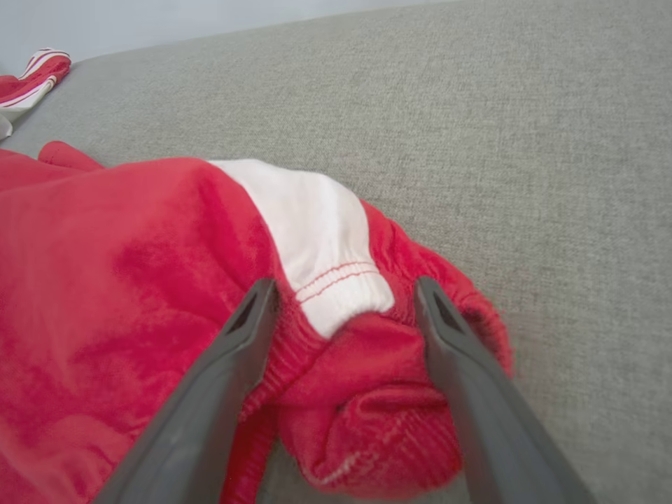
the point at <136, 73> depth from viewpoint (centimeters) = 28.4
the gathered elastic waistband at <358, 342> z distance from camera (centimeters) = 9.3
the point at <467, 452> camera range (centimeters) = 6.5
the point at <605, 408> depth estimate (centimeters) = 7.9
